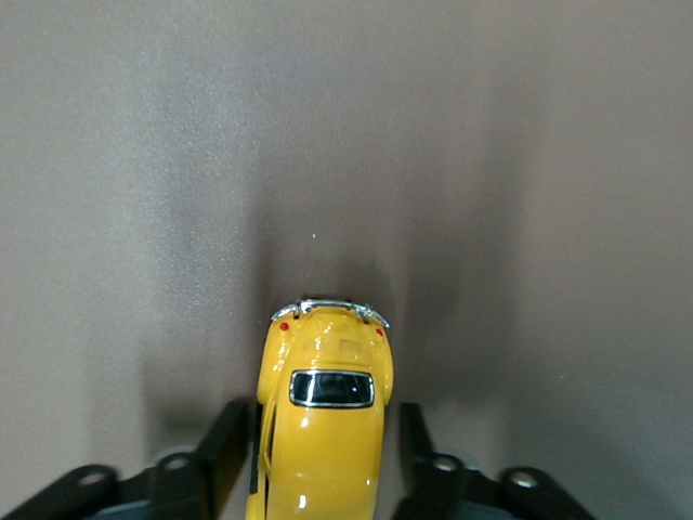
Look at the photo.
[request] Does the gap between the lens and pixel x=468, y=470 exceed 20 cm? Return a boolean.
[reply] False
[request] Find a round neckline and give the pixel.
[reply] Not visible.
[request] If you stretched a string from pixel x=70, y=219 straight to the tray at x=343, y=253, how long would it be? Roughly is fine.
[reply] Not in the image.
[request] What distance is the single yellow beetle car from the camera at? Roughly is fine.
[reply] 12 cm.
